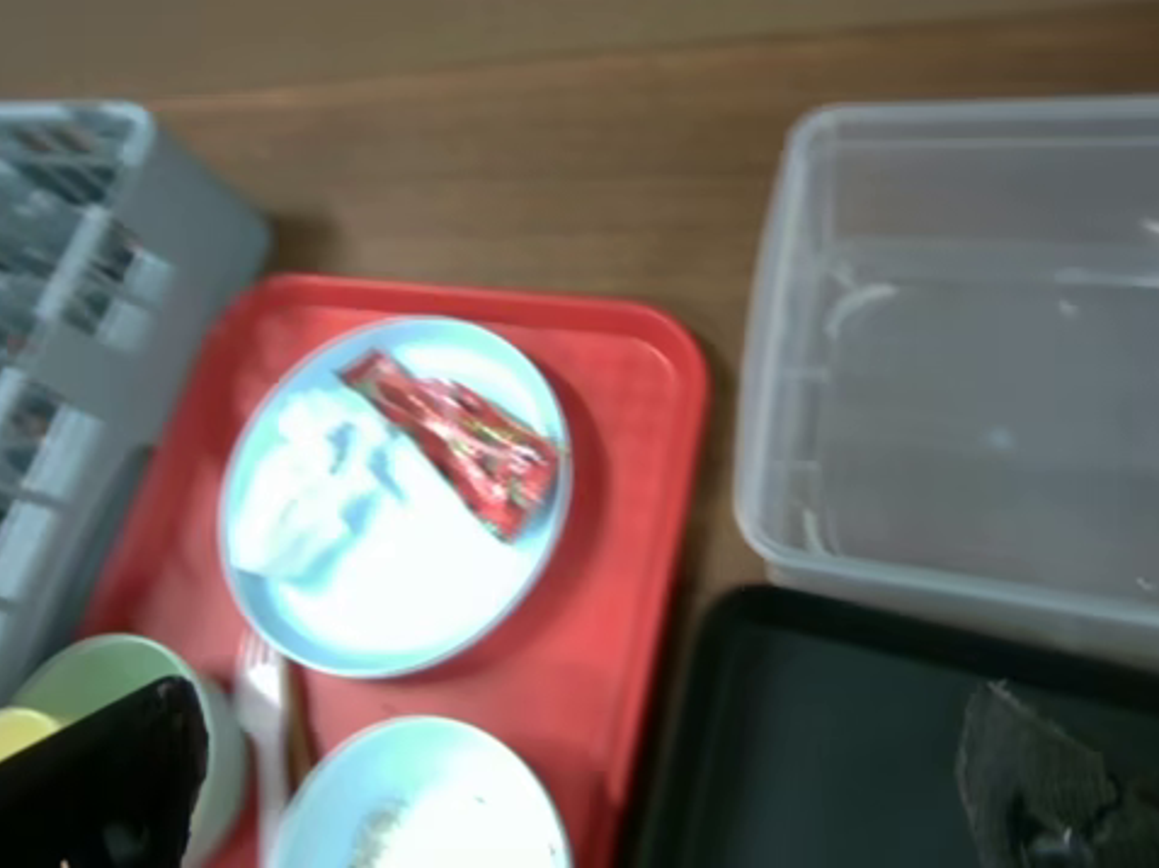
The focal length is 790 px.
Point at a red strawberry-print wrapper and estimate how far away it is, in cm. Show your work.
Position in the image: (488, 454)
Edges: (427, 456), (484, 399)
Size in pixels = √((484 - 427)² + (456 - 399)²) = 81 px
True size ≈ 4.1 cm
Depth = focal length × true size / size in pixels = 790 × 4.1 / 81 = 40.0 cm
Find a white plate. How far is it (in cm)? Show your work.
Position in the image: (364, 621)
Edges: (261, 631), (530, 361)
Size in pixels = √((530 - 261)² + (631 - 361)²) = 381 px
True size ≈ 18.3 cm
Depth = focal length × true size / size in pixels = 790 × 18.3 / 381 = 37.9 cm
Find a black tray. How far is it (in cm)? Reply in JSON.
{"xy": [808, 772], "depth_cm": 30.8}
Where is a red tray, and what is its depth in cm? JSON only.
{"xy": [549, 684], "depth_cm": 34.8}
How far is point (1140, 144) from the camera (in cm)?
28.3
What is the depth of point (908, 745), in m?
0.303
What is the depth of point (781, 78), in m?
0.445
